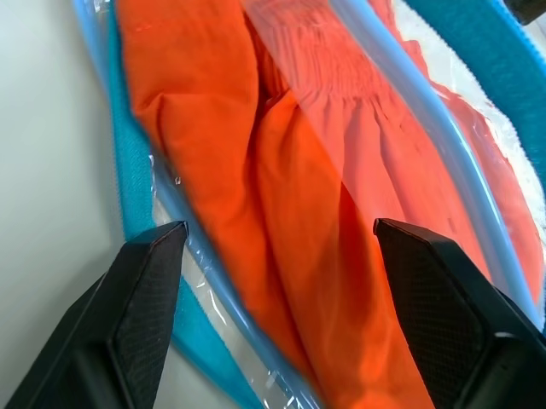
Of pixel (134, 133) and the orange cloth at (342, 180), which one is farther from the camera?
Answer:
the orange cloth at (342, 180)
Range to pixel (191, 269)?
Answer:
0.099 m
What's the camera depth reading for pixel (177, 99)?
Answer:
0.098 m
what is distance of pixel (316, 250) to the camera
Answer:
0.102 m
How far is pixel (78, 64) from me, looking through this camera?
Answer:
0.111 m
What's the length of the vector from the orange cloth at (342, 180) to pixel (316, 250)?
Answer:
0.029 m
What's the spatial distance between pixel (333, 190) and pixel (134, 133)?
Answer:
0.063 m
